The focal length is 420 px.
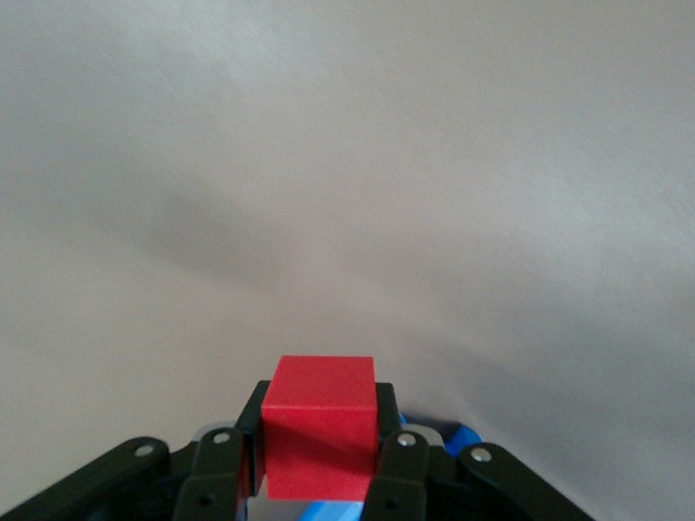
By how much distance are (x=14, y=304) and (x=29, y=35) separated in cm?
19.2

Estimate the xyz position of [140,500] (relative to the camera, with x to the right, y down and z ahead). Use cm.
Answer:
(-5.2, 5.8, 10.3)

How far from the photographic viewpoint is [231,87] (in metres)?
0.27

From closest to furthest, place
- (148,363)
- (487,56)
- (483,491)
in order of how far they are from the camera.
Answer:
(483,491) < (487,56) < (148,363)

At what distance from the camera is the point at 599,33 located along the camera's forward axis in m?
0.25

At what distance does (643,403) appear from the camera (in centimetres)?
29.8

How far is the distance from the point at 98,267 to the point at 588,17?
1.187ft

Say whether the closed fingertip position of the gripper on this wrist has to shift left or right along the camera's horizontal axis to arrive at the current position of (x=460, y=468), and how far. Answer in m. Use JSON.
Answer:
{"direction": "right", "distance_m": 0.039}

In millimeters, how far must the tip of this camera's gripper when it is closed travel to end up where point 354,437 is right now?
44

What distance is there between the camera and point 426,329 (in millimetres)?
298

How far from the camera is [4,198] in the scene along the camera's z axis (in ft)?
0.98

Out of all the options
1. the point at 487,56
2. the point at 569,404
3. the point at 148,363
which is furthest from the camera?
the point at 148,363

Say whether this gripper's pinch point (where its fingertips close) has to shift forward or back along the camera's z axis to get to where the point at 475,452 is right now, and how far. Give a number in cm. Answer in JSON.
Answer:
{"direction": "back", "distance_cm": 5.5}

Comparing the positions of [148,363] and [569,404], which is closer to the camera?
[569,404]

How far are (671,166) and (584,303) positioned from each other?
3.93 inches

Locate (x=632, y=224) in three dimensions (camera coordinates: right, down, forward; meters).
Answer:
(0.183, -0.027, 0.271)

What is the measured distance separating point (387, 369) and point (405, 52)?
213 mm

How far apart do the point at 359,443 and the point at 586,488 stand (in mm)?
287

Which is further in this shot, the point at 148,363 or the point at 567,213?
the point at 148,363

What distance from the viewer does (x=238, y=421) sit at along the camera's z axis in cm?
13.0

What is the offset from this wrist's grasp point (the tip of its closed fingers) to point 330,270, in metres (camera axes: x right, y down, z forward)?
(-0.004, -0.058, 0.130)

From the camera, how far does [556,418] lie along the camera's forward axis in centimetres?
30.6

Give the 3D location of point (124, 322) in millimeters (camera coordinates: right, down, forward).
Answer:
(-172, 44, 317)

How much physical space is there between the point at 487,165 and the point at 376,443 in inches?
7.95

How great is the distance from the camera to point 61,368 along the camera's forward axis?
33.1 cm

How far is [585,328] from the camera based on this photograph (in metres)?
0.29

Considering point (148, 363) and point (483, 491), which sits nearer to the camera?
point (483, 491)
